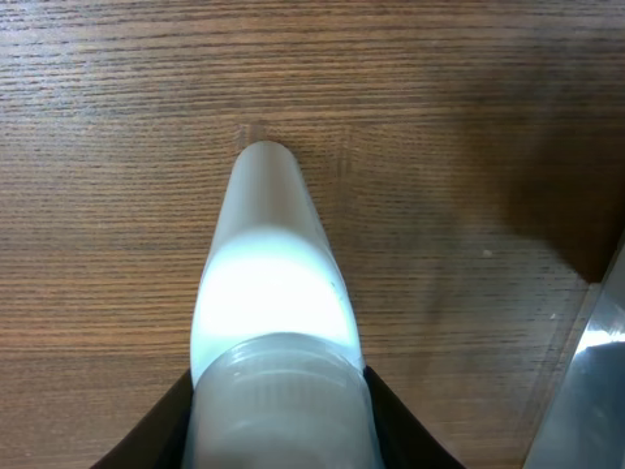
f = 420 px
Give me the range from the camera to the surface at (199, 72).
[A] 143 mm [B] 77 mm
Answer:
[A]
What is the depth value of the surface at (591, 93)?
[A] 529 mm [B] 293 mm [C] 954 mm [D] 162 mm
Answer:
[D]
delta depth the surface at (587, 440) vs the surface at (100, 113)?
[A] 92 mm [B] 51 mm
Answer:
[B]
Depth estimate for the surface at (57, 210), please.
[A] 154 mm [B] 537 mm [C] 354 mm [D] 234 mm
Answer:
[A]
Please report the distance between the lens and the surface at (439, 262).
[A] 81 mm [B] 272 mm [C] 182 mm [D] 122 mm
Answer:
[C]
If I'm looking through this camera, how far away is the surface at (511, 237)?
[A] 92 mm [B] 182 mm
Answer:
[B]
what's the real distance the surface at (100, 113) to the surface at (57, 210)
[A] 68 mm [B] 111 mm [C] 42 mm
Answer:
[C]
